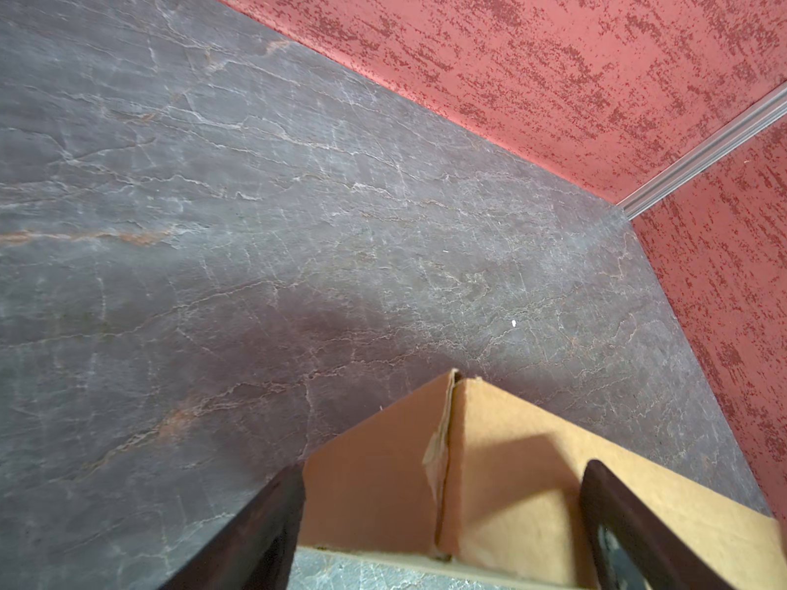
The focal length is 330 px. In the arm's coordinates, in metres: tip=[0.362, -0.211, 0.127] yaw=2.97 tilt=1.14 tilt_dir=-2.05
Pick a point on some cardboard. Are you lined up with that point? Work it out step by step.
Cardboard: pixel (456, 475)
Where the gripper would land if it went straight down: (438, 484)
Gap right in the picture ≈ -0.007 m, after correcting for the viewing angle (in raw pixels, the point is right of the landing spot)
Gap up in the picture ≈ 0.000 m
Picture right, in the arm's axes = (cos(yaw), sin(yaw)) = (cos(2.97), sin(2.97)) = (-0.985, 0.171)
Picture up, in the arm's axes = (-sin(yaw), cos(yaw)) = (-0.171, -0.985)
Move = gap right × picture right + gap up × picture up = -0.007 × (-0.985, 0.171) + 0.000 × (-0.171, -0.985) = (0.007, -0.001) m
Target = tip + move = (0.362, -0.211) + (0.007, -0.001) = (0.369, -0.212) m
Length of the move = √(0.007² + (-0.001)²) = 0.007 m
Lined up (within 0.02 m)? 0.007 < 0.02, so yes
